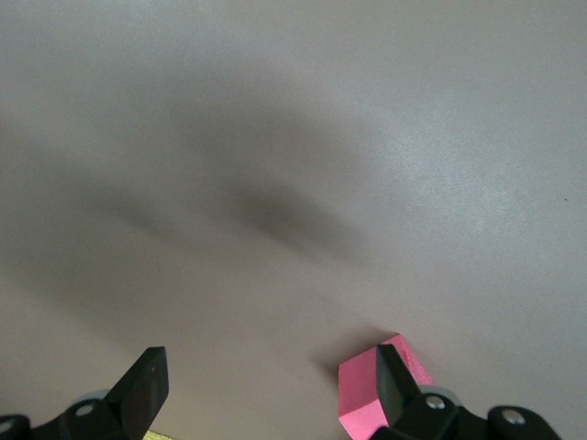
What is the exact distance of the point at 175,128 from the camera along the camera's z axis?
0.27m

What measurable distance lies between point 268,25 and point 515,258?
24.5 centimetres

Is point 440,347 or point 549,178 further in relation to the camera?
point 440,347

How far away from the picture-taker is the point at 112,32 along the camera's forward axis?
0.26 m

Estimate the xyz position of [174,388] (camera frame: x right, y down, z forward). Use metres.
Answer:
(-0.111, 0.153, 0.324)

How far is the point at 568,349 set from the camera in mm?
268

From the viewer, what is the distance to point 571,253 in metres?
0.25

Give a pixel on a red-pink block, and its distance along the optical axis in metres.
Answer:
(359, 389), 0.256 metres

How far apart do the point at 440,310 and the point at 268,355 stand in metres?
0.15

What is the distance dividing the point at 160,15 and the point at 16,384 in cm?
36.9

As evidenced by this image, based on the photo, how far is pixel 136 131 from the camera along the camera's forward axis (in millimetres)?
276

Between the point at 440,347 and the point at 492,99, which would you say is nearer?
the point at 492,99

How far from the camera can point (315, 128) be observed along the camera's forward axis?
258 millimetres

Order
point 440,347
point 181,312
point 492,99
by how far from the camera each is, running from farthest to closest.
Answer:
1. point 181,312
2. point 440,347
3. point 492,99

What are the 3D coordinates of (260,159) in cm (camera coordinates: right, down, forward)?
(-2.6, -4.6, 26.8)

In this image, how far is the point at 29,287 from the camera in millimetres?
321

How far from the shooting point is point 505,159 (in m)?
0.24

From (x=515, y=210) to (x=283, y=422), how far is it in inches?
10.26
